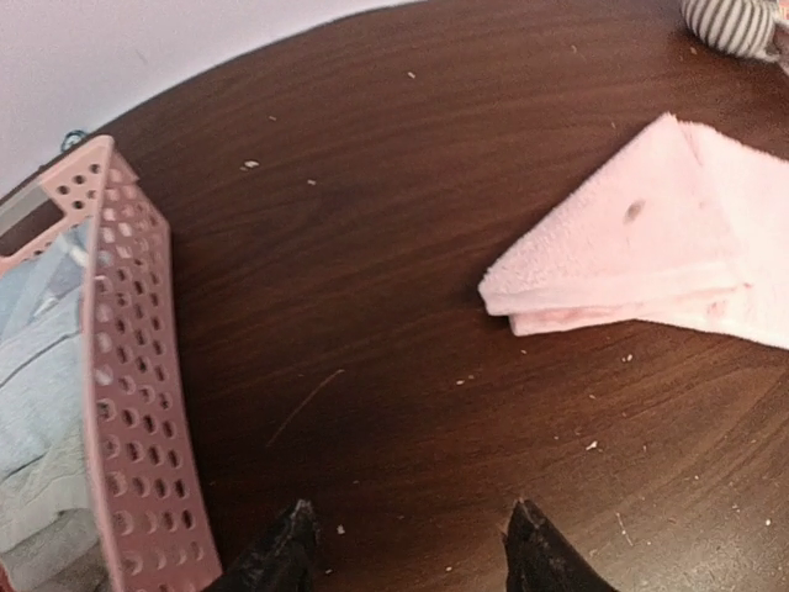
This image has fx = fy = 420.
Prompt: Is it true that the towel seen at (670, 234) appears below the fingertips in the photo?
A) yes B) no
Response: B)

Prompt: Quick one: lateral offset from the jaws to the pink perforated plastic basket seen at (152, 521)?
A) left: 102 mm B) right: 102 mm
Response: A)

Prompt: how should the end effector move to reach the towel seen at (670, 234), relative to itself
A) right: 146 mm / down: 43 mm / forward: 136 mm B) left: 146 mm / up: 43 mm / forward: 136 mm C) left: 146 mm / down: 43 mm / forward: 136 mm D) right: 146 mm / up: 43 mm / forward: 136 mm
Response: D)

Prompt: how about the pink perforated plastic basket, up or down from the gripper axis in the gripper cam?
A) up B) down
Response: B)

